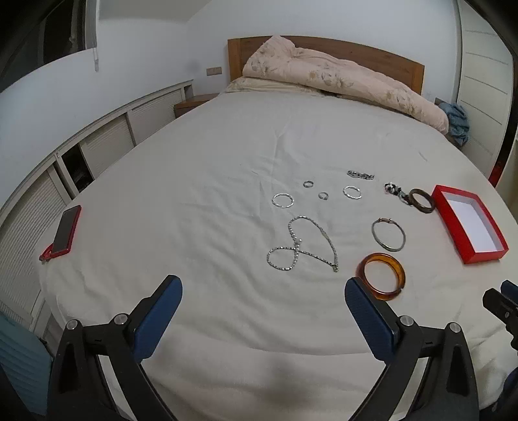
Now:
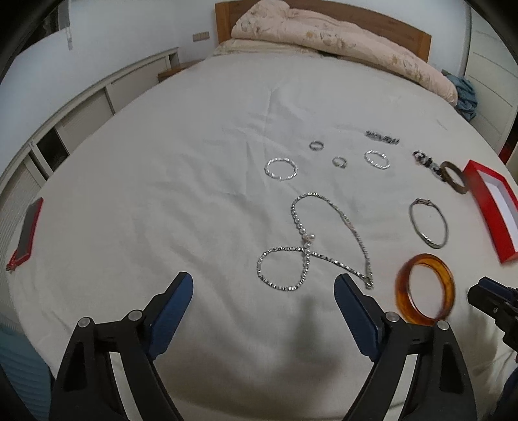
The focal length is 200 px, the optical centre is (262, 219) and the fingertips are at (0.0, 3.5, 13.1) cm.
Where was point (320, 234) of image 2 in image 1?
[306, 241]
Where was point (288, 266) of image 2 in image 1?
[286, 257]
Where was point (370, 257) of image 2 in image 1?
[338, 254]
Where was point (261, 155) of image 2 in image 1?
[269, 191]
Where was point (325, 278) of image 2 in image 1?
[308, 265]
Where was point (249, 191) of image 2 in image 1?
[262, 214]
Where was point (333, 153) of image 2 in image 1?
[319, 189]
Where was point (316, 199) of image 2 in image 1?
[305, 220]
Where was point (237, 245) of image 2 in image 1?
[254, 245]
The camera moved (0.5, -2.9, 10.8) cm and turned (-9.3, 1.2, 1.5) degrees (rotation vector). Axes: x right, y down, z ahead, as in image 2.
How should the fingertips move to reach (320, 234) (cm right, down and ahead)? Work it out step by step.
In image 1: (306, 241)
Lens distortion: small
Corrected for the turn = (306, 241) rotated by (9.3, -1.2, -1.5) degrees = (302, 207)
Disparity in y = 207 - 234 = -27 px
Pixels from centre = 207 - 219 = -12 px
Depth = (focal length × move down - pixels from centre × move ahead) / disparity = (200 × (-2.9) - (-12) × 10.8) / (-27) = (-580 - (-129.6)) / (-27) = -450.4 / (-27) = 16.7 cm
Right of the camera ≈ 5.0 cm
Down from the camera ≈ 1.3 cm
Offset = (right, down, depth) - fingertips = (5.0, 1.3, 16.7) - (0.0, 3.5, 13.1) = (5.0, -2.2, 3.6) cm
Would closing now pinch that exact spot? no
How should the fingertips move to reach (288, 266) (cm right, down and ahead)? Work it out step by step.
In image 1: (286, 257)
Lens distortion: small
Corrected for the turn = (286, 257) rotated by (9.3, -1.2, -1.5) degrees = (282, 223)
Disparity in y = 223 - 266 = -43 px
Pixels from centre = 223 - 219 = 4 px
Depth = (focal length × move down - pixels from centre × move ahead) / disparity = (200 × (-2.9) - 4 × 10.8) / (-43) = (-580 - 43.2) / (-43) = -623.2 / (-43) = 14.5 cm
Right of the camera = (x - centre x) × depth / focal length = (288 - 262) × 14.5 / 200 = 1.9 cm
Down from the camera = (y - centre y) × depth / focal length = (266 - 219) × 14.5 / 200 = 3.4 cm
Offset = (right, down, depth) - fingertips = (1.9, 3.4, 14.5) - (0.0, 3.5, 13.1) = (1.9, -0.1, 1.4) cm
Would closing now pinch that exact spot? maybe
